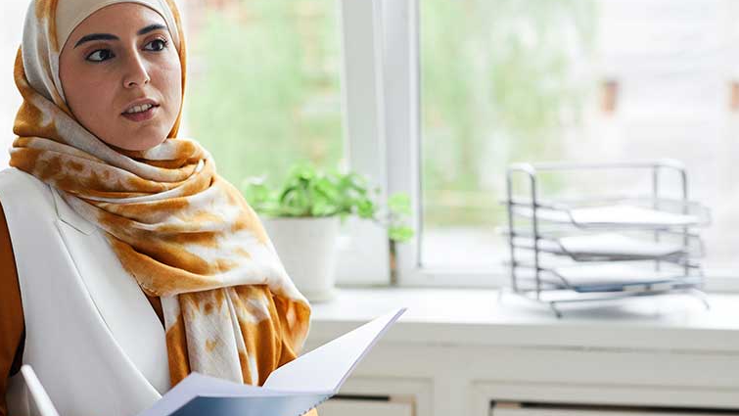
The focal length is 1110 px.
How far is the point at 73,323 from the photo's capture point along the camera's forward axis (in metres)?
1.66

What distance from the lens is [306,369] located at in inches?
55.4

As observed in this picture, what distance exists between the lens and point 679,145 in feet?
9.22

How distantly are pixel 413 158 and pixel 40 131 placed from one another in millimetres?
1273

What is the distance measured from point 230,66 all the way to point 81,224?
1340mm

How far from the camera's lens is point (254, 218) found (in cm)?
202

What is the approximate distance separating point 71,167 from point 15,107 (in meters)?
1.61

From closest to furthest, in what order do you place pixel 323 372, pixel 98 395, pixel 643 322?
pixel 323 372 → pixel 98 395 → pixel 643 322

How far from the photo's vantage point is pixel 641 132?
2836mm

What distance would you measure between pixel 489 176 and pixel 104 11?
136 cm

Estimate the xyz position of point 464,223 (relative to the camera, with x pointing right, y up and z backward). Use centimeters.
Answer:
(25, -4, -294)

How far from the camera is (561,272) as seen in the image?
253cm

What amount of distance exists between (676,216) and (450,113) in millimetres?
689

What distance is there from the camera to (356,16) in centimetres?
279

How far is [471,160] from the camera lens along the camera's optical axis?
291 cm

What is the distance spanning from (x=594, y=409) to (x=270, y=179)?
112 cm

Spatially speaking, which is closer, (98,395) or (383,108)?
(98,395)

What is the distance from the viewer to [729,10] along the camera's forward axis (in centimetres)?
273

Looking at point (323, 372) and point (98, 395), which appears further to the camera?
point (98, 395)

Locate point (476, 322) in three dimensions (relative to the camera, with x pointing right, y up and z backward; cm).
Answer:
(23, -25, -239)

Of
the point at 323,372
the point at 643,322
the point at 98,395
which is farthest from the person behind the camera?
the point at 643,322

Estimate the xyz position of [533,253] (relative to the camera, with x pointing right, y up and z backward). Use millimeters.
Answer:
(390, -107, -2630)

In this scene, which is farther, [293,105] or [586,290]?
[293,105]
